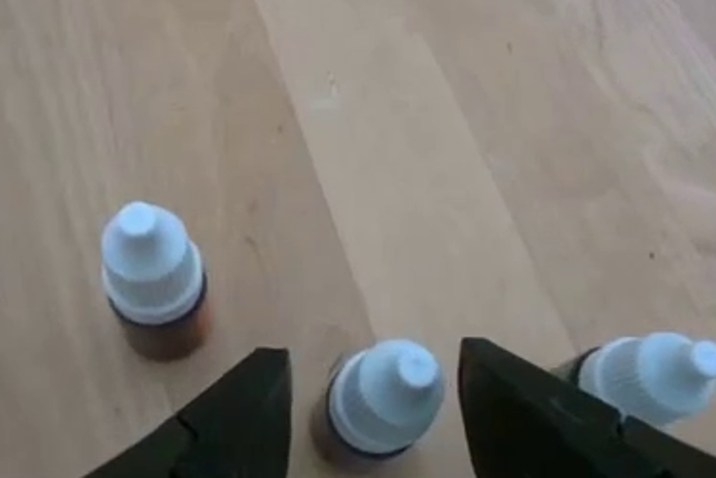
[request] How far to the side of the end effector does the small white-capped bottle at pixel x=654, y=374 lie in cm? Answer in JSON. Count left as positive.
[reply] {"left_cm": -4.5}
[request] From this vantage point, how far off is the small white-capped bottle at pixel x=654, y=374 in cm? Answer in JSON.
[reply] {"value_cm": 10.0}
